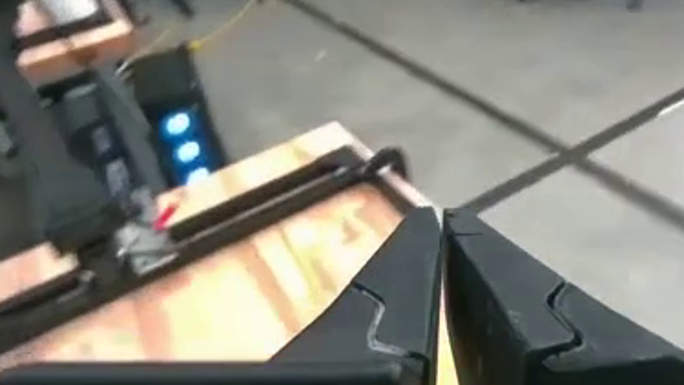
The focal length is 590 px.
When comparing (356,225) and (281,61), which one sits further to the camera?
(281,61)

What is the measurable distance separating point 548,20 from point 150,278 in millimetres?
3066

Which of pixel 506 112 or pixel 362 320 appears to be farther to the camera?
pixel 506 112

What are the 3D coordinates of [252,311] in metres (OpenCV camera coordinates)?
(-0.104, 0.139, 0.730)

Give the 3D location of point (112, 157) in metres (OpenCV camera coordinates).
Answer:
(-0.854, -0.135, 2.295)

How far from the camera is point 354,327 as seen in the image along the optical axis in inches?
2.58

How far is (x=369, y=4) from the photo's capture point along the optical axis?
3.947m

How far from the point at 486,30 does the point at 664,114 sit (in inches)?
48.80

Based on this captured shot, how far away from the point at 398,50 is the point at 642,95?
135.0 cm

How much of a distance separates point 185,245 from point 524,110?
2.067 m

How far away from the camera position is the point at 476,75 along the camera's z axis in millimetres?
2903

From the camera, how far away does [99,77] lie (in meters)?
1.750

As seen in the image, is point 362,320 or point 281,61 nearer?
point 362,320

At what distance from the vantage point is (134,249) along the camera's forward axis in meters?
0.804

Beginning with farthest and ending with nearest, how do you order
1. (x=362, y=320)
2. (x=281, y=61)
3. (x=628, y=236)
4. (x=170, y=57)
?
(x=281, y=61) > (x=170, y=57) > (x=628, y=236) > (x=362, y=320)

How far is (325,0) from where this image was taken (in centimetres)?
415.7

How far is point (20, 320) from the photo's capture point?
754mm

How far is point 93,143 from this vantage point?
240.3 centimetres

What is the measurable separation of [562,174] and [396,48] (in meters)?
1.459

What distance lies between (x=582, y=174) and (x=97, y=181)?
1.853m

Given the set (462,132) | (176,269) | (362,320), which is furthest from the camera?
(462,132)

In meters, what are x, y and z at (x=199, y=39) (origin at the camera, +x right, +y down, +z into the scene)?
(-0.940, -1.024, 3.966)

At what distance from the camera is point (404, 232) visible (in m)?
0.095
